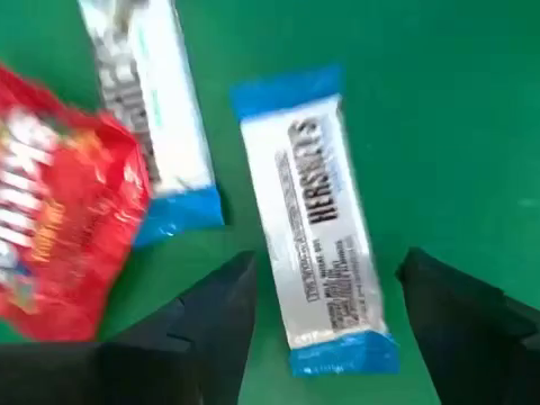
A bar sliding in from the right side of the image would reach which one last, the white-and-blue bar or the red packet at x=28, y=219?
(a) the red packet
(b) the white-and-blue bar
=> (a)
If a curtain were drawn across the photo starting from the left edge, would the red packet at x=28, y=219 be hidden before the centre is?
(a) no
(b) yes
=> (b)
